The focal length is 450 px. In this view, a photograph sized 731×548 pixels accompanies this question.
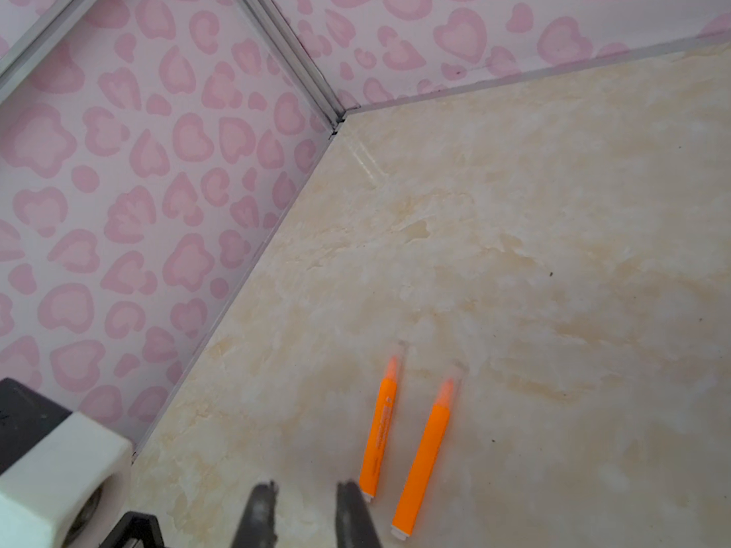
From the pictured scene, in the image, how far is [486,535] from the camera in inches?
13.03

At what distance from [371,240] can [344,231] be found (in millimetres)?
58

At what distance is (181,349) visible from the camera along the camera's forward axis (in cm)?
70.3

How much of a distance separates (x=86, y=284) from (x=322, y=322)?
1.160 feet

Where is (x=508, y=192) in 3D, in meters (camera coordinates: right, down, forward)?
(0.145, -0.080, 0.489)

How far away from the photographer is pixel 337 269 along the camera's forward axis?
56.9 centimetres

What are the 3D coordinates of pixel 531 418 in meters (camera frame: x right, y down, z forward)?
(0.119, 0.100, 0.357)

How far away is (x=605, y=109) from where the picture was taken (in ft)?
1.581

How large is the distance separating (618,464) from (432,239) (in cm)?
26.1

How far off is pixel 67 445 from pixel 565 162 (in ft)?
1.563

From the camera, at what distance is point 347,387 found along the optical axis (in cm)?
46.0

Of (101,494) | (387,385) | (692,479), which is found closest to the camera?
(101,494)

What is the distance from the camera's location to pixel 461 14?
1.903ft

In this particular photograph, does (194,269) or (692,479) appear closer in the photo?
(692,479)

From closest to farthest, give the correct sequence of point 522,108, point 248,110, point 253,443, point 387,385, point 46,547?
point 46,547
point 387,385
point 253,443
point 522,108
point 248,110

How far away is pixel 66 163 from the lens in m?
0.546

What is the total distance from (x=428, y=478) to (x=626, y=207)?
0.270 metres

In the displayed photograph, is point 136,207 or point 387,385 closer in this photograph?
point 387,385

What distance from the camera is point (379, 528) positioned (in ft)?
1.210

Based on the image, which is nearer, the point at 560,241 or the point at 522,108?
the point at 560,241

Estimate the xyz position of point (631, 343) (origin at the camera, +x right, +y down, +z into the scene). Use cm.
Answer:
(18.5, 4.6, 35.1)

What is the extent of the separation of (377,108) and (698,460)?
0.618m

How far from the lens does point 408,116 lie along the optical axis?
67.4 cm
